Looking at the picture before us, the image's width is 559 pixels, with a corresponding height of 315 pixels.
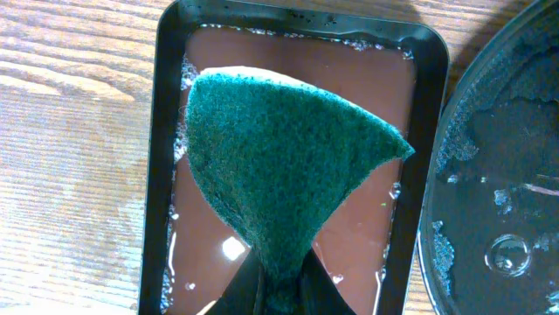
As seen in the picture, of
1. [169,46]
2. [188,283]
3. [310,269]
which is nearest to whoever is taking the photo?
[310,269]

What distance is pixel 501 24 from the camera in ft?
0.709

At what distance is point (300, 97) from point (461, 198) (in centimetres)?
20.8

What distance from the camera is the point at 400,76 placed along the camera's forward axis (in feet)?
0.694

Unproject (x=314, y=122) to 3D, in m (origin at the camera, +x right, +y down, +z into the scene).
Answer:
(0.009, -0.010, 0.077)

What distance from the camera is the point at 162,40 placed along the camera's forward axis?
0.596ft

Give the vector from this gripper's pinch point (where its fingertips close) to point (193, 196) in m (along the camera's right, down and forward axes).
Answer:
(-0.069, -0.003, 0.130)

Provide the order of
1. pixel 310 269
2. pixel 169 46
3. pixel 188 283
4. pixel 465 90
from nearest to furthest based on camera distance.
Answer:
pixel 310 269
pixel 169 46
pixel 465 90
pixel 188 283

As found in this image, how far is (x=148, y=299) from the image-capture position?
209 millimetres

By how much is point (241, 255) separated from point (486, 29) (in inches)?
10.32

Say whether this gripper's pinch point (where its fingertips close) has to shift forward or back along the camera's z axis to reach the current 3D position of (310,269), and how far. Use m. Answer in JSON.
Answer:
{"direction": "back", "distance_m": 0.022}

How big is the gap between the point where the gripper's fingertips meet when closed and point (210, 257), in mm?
155

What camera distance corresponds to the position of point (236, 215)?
8.6cm

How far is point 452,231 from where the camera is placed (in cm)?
22.6

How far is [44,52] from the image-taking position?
0.222 metres

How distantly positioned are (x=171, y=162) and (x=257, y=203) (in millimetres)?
158

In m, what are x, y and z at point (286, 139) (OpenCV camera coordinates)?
(0.001, -0.005, 0.076)

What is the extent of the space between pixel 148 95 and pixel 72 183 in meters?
0.098

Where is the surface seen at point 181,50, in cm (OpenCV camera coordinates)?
(-7.4, -7.9, 20.7)

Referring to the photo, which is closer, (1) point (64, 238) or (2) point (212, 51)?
(2) point (212, 51)

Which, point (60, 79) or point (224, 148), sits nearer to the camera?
point (224, 148)

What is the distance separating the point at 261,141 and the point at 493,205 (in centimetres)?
23.3

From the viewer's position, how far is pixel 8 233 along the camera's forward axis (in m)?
0.238

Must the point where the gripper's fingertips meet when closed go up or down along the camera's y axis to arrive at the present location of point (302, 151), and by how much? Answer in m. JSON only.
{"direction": "up", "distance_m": 0.035}

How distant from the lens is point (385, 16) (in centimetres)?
21.6

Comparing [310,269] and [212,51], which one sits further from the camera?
[212,51]

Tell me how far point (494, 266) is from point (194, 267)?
0.808 feet
